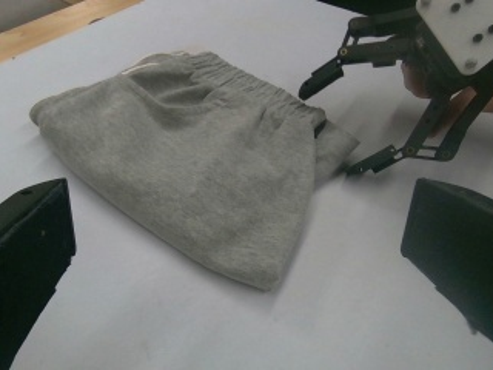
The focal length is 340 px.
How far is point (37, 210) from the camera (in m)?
0.073
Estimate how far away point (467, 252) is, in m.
0.074
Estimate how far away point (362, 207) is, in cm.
26.2
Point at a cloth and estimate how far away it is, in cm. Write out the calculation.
Location: (182, 136)
Edges: (84, 87), (306, 212)
Size in the image = √((306 - 84)² + (212 - 87)²) = 255 px
Physical size ≈ 20.3 cm
Distance from the camera = focal length · physical size / size in the image = 340 · 20.3 / 255 = 27.1 cm
